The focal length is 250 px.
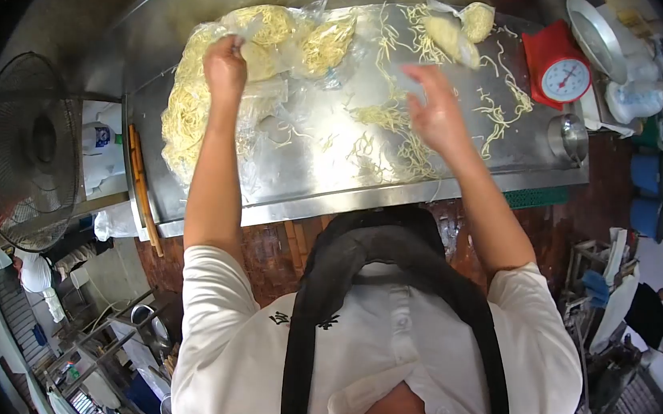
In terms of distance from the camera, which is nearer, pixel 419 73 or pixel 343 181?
pixel 419 73

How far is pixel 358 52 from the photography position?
0.58 metres

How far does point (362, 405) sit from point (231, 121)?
0.41 metres

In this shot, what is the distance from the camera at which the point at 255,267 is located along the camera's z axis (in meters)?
1.59

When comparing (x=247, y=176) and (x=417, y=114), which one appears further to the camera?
(x=247, y=176)

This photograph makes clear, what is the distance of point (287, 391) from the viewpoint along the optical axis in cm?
15.7

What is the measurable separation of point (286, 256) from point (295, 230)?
7.66 inches

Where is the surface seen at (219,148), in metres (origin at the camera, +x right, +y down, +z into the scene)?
(-0.177, -0.093, 0.354)

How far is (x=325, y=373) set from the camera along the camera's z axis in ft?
0.57

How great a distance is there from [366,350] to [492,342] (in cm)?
12.2

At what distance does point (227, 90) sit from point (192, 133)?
0.34 meters

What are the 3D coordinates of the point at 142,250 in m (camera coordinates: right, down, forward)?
(-1.699, 0.357, 1.714)

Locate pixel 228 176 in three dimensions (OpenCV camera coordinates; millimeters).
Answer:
(-162, -50, 365)

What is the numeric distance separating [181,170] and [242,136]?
246 mm

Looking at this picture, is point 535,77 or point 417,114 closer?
point 417,114

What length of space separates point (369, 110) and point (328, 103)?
4.34 inches

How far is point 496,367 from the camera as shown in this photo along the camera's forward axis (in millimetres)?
146

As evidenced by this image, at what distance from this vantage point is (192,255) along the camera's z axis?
31.2 centimetres

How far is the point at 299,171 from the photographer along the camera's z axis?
674 mm

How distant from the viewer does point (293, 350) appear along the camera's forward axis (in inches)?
7.76

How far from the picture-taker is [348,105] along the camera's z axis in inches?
24.42
